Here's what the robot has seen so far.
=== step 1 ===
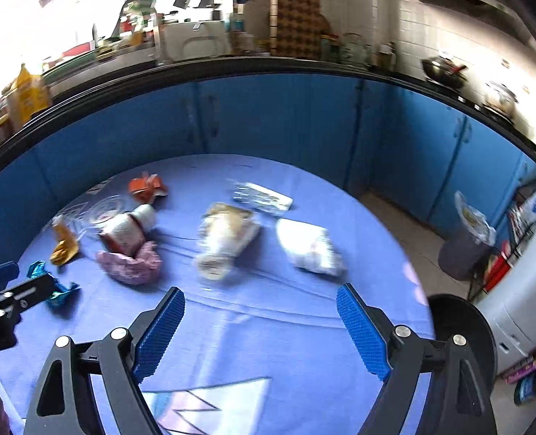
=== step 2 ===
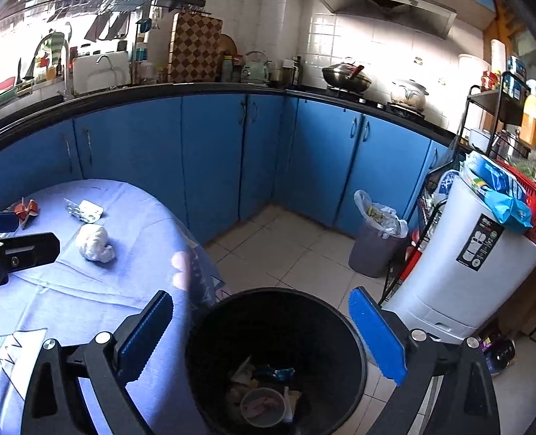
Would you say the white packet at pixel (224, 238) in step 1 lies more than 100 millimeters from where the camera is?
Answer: Yep
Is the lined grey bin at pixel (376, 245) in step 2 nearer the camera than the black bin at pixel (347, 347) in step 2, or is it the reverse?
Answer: The black bin
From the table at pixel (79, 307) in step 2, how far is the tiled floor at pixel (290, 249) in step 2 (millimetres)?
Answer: About 1087 millimeters
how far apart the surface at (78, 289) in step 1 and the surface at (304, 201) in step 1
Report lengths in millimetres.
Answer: About 310 millimeters
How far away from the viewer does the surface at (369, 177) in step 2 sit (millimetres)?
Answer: About 1090 millimeters
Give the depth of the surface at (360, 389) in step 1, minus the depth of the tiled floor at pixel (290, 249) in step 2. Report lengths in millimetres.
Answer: -1067 millimeters
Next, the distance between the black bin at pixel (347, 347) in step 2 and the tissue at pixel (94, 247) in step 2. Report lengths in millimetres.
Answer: About 343 millimeters
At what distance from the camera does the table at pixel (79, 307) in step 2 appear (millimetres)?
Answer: About 151 millimeters
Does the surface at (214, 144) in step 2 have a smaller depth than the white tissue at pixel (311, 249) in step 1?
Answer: Nope
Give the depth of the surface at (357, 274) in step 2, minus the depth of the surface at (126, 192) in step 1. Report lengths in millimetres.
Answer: 763 millimeters
